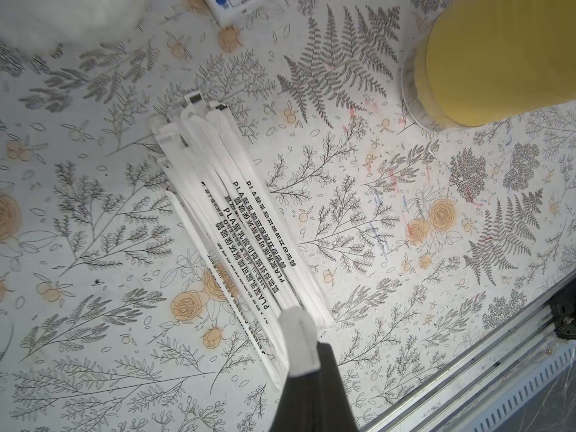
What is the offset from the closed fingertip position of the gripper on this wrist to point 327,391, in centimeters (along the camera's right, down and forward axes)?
(0.2, -0.5, -2.7)

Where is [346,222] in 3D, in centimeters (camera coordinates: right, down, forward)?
(6.5, 0.7, 26.1)

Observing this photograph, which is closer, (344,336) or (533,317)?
(344,336)

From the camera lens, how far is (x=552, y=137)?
1.004ft

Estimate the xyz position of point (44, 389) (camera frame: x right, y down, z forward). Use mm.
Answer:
(-205, 138, 226)

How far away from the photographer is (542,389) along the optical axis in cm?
33.3

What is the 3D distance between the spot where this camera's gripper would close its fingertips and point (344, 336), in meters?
0.202

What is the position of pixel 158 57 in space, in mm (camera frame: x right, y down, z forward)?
(-109, -126, 220)

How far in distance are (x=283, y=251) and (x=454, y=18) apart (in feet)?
0.772

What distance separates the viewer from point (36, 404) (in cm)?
22.6

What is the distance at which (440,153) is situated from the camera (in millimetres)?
276

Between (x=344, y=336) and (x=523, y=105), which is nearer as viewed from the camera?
(x=523, y=105)

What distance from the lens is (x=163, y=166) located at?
0.214 metres

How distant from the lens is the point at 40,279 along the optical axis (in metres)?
0.219

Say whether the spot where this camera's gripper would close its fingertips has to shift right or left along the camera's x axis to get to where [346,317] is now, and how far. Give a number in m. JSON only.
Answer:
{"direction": "right", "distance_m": 0.058}

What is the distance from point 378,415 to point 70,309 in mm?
340

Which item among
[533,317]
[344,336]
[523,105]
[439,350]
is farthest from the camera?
[533,317]

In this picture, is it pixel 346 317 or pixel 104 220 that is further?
pixel 346 317

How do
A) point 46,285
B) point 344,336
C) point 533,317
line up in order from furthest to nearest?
point 533,317
point 344,336
point 46,285

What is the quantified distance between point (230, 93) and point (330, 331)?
0.821 feet

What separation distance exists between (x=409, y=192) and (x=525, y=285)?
0.767 ft

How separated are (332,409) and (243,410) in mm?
250

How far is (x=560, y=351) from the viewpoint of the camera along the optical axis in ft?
1.095

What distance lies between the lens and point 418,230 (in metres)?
0.279

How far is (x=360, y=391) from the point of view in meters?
0.281

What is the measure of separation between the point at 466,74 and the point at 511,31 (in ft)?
0.125

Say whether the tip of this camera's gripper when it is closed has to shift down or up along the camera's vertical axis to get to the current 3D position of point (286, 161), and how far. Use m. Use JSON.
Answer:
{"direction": "up", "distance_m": 0.102}
